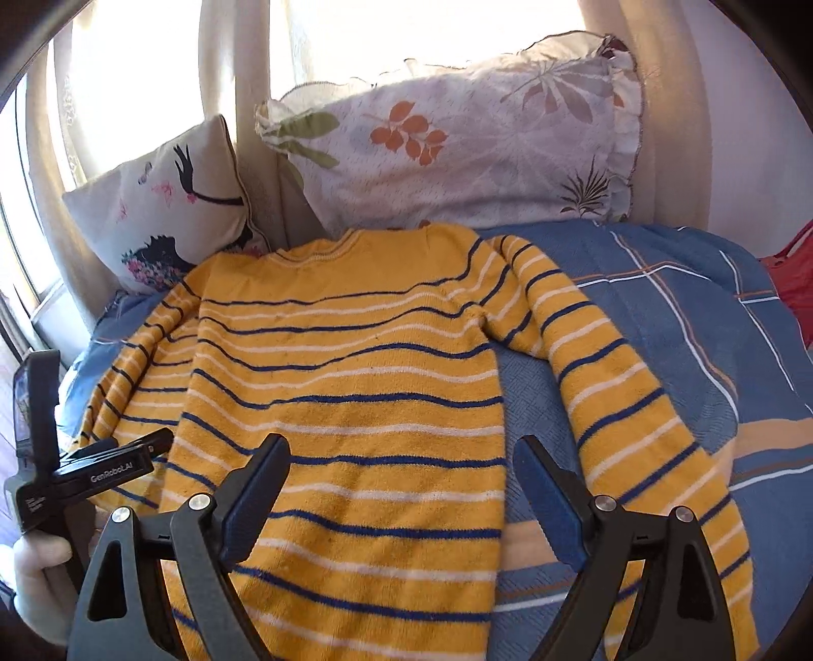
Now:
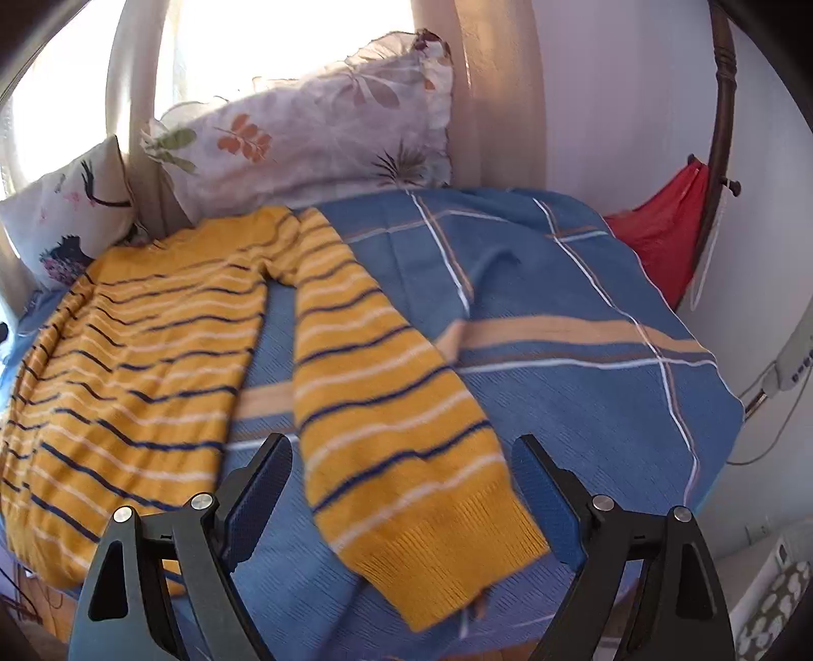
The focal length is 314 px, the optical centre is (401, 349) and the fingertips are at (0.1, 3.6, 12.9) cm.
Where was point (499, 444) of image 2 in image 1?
[752, 574]
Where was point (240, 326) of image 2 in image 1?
[472, 416]
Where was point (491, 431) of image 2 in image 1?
[750, 561]
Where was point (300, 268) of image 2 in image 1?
[548, 335]
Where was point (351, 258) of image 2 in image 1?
[618, 333]
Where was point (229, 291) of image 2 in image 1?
[435, 351]
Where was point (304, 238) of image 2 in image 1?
[532, 286]
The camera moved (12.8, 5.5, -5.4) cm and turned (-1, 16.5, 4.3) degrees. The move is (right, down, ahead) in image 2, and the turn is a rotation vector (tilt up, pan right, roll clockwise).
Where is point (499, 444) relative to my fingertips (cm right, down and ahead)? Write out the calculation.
In image 1: (752, 574)
Lens distortion: too large to triangulate
Depth by eye ≈ 15.4 cm
Right of the camera ≈ 5.1 cm
Down from the camera ≈ 5.0 cm
Offset = (right, down, depth) − fingertips = (5.1, 5.0, 15.4) − (0.1, 3.6, 12.9) = (5.0, 1.4, 2.5) cm
Between the fingers? no
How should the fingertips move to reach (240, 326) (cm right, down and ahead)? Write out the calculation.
In image 1: (472, 416)
Lens distortion: too large to triangulate
Depth by eye ≈ 23.7 cm
Right of the camera ≈ -13.5 cm
Down from the camera ≈ -2.0 cm
Offset = (right, down, depth) − fingertips = (-13.5, -2.0, 23.7) − (0.1, 3.6, 12.9) = (-13.6, -5.6, 10.8) cm
Between the fingers? no
